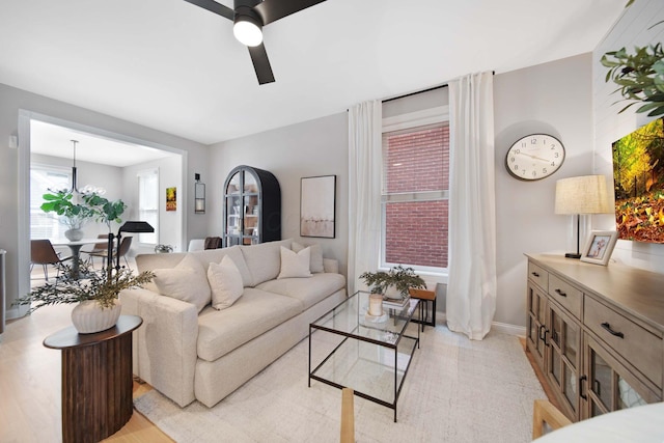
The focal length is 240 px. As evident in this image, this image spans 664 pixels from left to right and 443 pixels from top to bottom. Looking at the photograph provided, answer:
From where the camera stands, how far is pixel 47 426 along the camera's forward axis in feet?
4.69

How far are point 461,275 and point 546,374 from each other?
3.45 ft

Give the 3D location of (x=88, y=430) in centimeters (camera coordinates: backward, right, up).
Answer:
(-130, -130, -111)

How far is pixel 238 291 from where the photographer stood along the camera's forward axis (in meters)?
2.15

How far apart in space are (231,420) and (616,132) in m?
3.40

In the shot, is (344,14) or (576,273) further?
(344,14)

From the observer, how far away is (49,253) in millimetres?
3910

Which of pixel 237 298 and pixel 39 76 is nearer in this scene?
pixel 237 298

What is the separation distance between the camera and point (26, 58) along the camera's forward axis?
235 cm

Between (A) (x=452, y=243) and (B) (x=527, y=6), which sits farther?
(A) (x=452, y=243)

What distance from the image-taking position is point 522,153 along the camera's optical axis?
244 centimetres

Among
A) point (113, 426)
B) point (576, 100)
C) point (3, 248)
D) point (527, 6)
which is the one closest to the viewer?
point (113, 426)

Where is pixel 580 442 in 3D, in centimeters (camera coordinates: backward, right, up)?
(-42, 43, -38)

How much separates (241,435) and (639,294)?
2084mm

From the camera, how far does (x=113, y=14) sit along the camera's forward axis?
1854 millimetres

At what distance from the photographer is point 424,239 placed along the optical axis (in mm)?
3102

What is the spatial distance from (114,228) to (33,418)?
21.1ft

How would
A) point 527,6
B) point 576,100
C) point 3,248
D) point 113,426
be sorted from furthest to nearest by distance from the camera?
point 3,248, point 576,100, point 527,6, point 113,426

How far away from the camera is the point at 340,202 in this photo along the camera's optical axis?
3.54 metres

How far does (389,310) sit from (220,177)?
4.25 m

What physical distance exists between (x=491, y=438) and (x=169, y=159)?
6797 millimetres

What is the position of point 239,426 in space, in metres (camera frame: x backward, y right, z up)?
(-1.43, -0.54, -1.20)

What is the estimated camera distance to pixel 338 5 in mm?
1775
